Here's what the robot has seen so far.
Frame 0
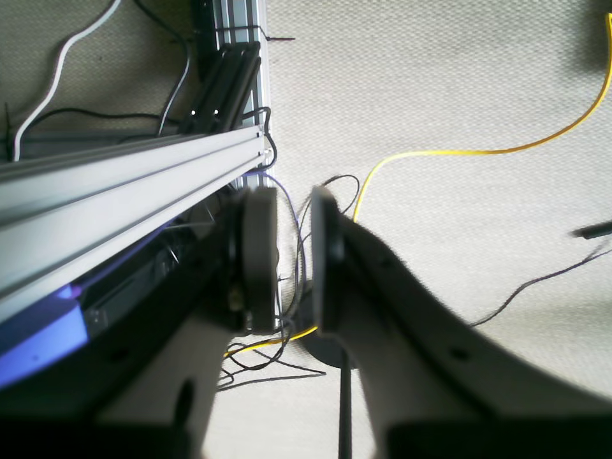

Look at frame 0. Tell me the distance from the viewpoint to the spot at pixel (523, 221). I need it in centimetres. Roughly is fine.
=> 50cm
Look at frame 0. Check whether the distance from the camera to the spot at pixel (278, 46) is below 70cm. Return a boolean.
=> True
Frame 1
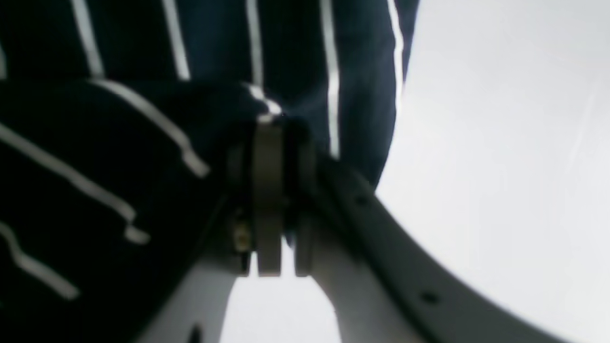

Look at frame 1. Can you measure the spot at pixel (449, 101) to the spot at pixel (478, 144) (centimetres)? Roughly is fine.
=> 3cm
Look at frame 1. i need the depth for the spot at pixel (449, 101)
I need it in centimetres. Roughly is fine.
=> 16cm
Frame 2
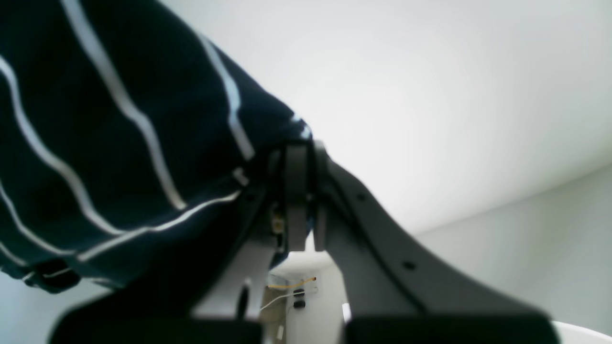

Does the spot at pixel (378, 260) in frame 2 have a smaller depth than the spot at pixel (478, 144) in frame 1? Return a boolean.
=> True
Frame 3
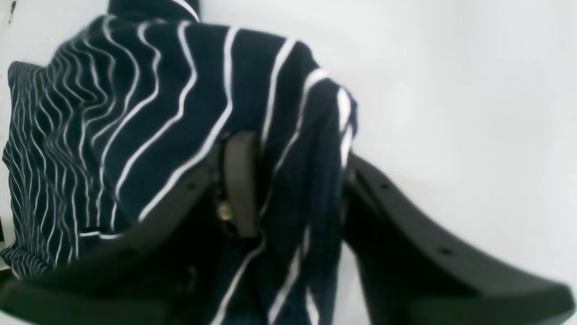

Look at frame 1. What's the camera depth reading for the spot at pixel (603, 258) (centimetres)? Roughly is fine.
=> 22cm
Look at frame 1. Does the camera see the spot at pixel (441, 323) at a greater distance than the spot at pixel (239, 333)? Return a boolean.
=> False
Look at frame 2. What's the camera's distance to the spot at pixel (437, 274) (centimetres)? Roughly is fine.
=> 6cm
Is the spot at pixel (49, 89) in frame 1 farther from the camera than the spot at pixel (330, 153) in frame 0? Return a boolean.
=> False
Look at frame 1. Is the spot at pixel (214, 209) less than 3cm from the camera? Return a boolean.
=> False
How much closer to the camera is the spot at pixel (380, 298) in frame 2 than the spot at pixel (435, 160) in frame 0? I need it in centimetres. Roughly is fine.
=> 42cm
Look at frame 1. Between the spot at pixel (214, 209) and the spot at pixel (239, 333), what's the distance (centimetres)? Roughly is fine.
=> 11cm
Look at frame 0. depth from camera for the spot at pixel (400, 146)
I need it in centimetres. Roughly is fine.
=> 48cm
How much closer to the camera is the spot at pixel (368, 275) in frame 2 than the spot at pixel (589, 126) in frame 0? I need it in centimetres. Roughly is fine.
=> 39cm
